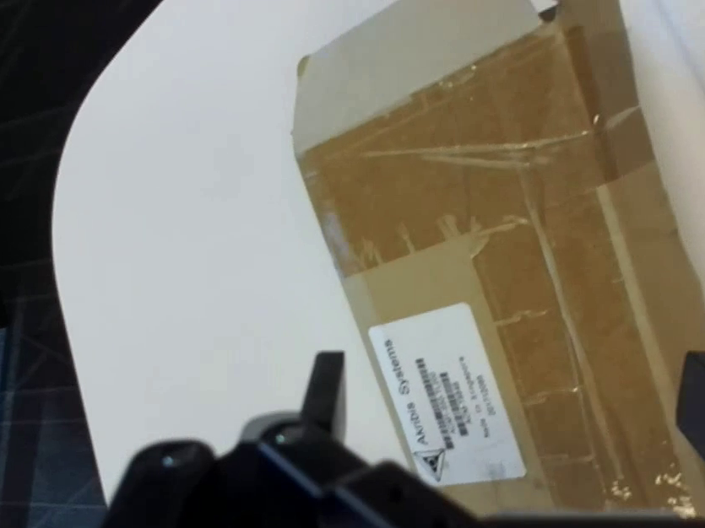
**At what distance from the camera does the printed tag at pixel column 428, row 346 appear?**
Around 25.1cm

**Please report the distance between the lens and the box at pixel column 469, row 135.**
Around 21.6cm

